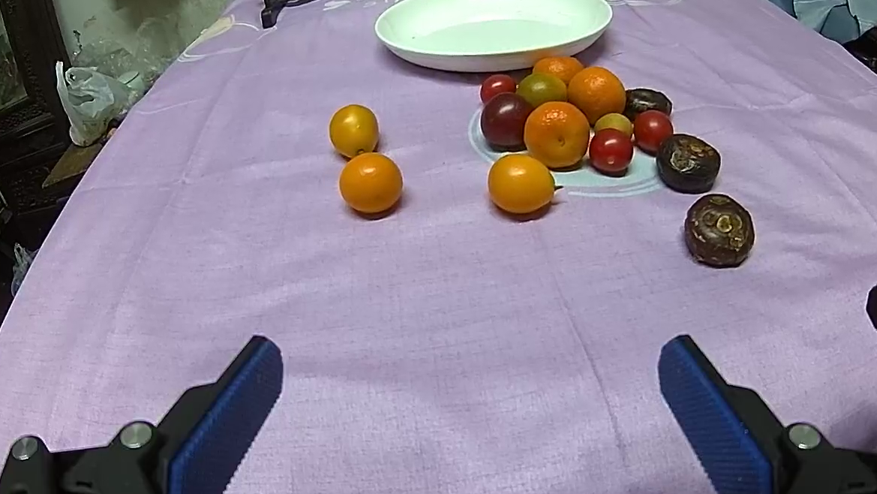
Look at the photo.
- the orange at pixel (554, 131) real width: 43 millimetres
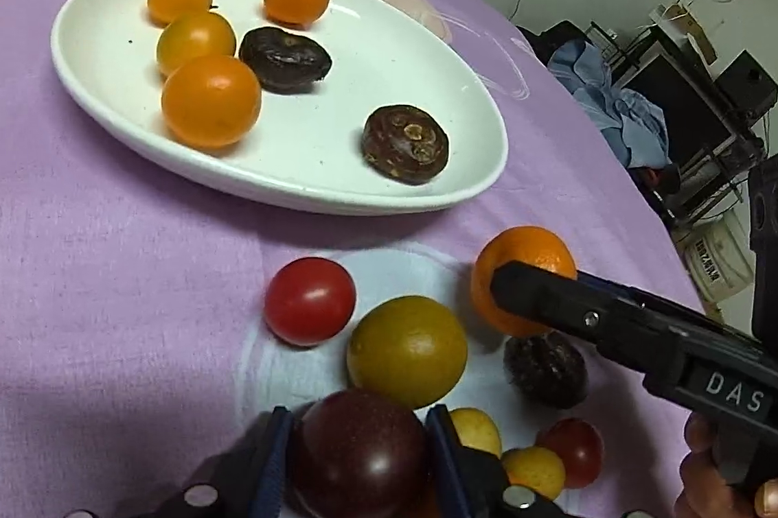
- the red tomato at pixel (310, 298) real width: 28 millimetres
